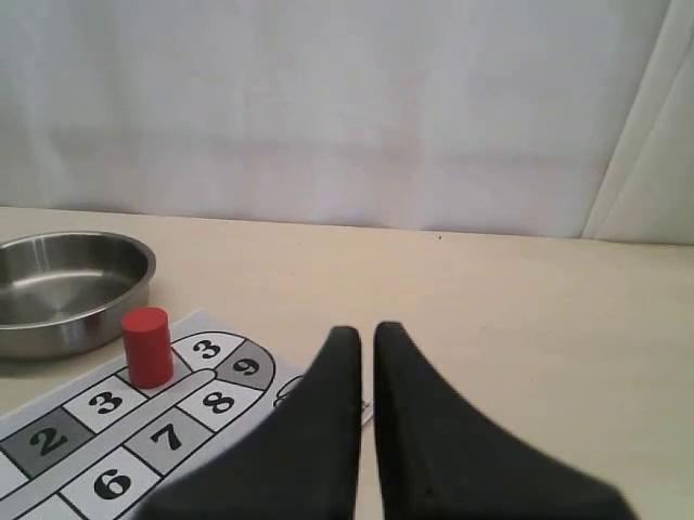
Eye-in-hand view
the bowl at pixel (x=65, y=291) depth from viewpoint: 535 mm
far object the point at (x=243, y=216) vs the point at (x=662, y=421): The point at (x=243, y=216)
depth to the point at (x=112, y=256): 565 mm
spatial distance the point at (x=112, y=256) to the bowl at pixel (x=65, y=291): 56 mm
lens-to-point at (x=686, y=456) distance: 392 mm
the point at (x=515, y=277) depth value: 633 mm
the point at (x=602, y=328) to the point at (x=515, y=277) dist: 116 mm
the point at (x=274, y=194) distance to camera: 726 mm
